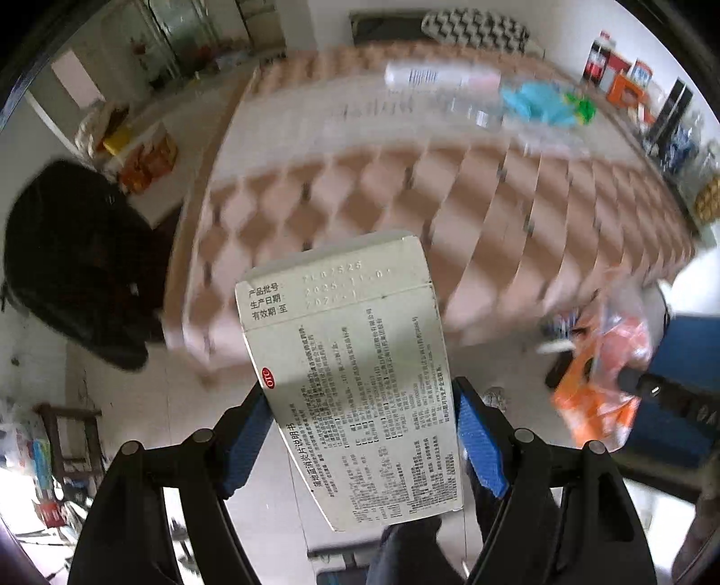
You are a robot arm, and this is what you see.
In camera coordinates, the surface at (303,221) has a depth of 28 centimetres.
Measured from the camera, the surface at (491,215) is 26 centimetres away.
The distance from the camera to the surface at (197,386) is 101 centimetres.
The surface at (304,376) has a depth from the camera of 10 centimetres.
